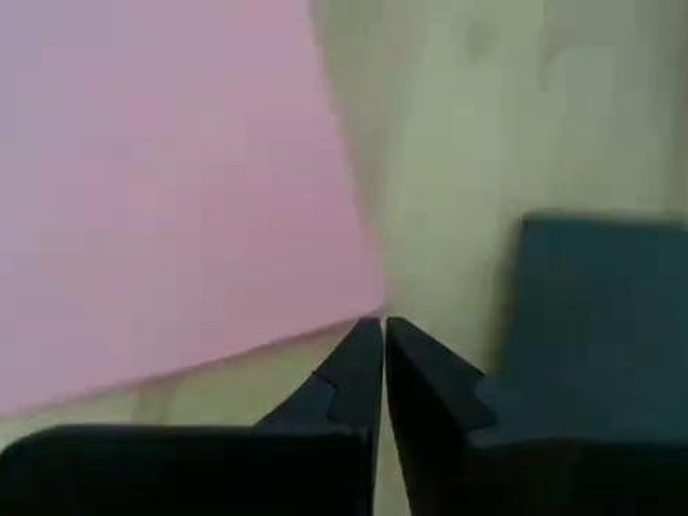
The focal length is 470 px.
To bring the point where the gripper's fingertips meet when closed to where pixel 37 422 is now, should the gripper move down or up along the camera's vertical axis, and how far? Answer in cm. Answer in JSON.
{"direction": "down", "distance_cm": 2.6}

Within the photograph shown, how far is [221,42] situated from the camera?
0.153 m

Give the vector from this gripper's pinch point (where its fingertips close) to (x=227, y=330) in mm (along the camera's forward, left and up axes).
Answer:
(18, 42, 0)

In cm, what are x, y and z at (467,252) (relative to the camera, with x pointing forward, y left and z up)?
(12.3, -3.3, 0.1)

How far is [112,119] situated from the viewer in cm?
15.2

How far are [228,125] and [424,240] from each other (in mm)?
71

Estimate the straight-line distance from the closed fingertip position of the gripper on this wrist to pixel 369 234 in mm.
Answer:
33

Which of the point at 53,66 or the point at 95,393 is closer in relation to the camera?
the point at 95,393

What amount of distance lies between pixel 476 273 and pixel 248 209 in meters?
0.067

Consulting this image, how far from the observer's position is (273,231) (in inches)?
5.25

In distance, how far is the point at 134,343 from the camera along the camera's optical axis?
0.429ft

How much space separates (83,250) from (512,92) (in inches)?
5.34

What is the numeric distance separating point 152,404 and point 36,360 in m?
0.040

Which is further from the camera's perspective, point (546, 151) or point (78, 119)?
point (78, 119)

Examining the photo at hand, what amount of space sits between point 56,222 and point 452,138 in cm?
12.4

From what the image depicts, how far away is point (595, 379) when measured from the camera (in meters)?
0.118

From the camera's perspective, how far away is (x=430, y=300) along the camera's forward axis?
0.122 meters

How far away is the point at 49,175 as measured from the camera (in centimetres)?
15.0

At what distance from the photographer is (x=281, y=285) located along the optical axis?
12.9 centimetres

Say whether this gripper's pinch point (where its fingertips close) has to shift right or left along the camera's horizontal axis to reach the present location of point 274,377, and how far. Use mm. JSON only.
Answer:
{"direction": "left", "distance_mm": 28}

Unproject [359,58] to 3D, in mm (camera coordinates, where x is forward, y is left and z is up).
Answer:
(143, -5, 61)

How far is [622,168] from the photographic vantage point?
0.122 m

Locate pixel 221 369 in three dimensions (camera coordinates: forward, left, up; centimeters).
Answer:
(12.6, 3.4, -3.0)

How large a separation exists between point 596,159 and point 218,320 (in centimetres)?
11.1
